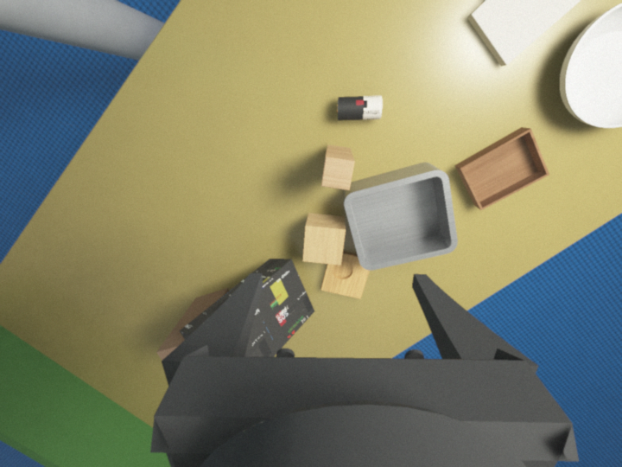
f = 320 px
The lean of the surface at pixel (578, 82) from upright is 90°.
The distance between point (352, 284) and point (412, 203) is 6 in.
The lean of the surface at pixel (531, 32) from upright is 90°.
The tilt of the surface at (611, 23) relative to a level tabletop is 36°.
